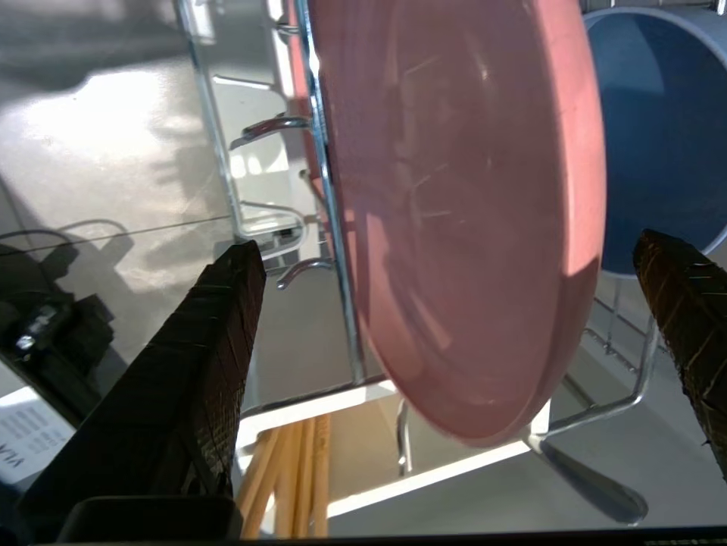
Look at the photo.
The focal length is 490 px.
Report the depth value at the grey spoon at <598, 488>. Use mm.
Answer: Depth: 217 mm.
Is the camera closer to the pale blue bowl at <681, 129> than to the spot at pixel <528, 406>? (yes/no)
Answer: No.
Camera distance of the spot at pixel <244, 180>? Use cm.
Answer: Maybe 52.1 cm.
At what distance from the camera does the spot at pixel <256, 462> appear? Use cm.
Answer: Approximately 19.6 cm.
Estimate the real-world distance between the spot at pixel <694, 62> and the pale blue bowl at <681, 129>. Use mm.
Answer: About 24 mm.
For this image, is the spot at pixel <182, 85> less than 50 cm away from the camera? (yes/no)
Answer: No.
